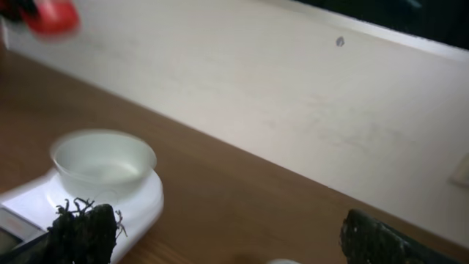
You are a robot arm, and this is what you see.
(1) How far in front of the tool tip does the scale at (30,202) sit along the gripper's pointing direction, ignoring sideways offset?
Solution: 14.9 centimetres
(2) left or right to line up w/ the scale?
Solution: left
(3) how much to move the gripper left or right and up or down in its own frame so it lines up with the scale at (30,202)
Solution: left by 24.5 centimetres, down by 12.4 centimetres
